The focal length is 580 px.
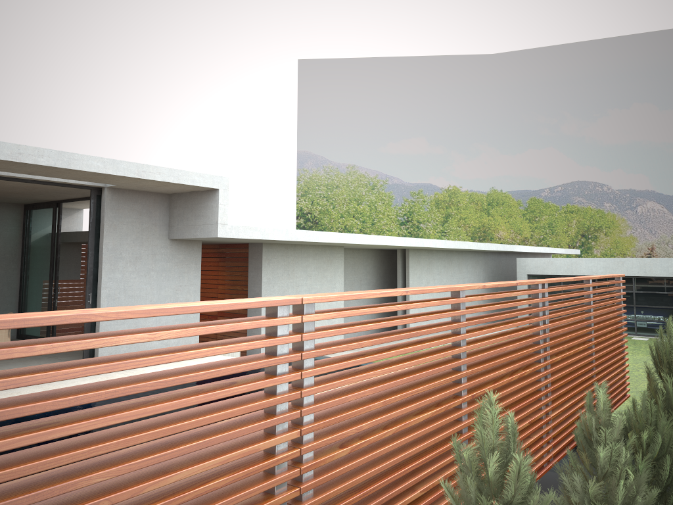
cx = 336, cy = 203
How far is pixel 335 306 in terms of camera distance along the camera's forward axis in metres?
16.2

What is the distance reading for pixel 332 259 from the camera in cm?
1616

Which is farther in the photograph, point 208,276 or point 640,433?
point 208,276

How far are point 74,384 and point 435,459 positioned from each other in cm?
710

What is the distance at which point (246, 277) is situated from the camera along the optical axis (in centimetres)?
1460

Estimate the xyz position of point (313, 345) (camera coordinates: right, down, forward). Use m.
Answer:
(-0.11, 0.69, 2.82)

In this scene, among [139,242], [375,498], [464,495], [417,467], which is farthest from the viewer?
[139,242]

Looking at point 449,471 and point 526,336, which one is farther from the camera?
point 526,336

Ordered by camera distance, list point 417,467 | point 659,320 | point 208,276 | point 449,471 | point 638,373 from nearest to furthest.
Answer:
point 417,467 < point 449,471 < point 638,373 < point 208,276 < point 659,320

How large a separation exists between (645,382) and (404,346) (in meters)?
11.2

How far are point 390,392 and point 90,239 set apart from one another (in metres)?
8.75

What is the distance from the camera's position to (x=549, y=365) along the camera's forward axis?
5.66 metres

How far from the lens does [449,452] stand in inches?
155

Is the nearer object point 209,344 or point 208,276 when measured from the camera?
point 209,344

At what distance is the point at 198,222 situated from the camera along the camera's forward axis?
11.3m

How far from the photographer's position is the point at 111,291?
35.3 ft

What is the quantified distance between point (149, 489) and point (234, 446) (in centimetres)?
45

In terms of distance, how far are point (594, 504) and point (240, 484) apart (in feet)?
8.55

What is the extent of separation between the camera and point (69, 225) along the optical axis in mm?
15152

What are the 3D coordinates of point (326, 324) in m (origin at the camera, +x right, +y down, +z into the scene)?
(-0.26, 3.28, 15.80)

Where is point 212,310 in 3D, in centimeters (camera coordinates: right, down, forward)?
(-49, 42, 229)

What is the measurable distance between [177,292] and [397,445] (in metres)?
9.36

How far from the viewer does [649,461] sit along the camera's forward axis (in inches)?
204
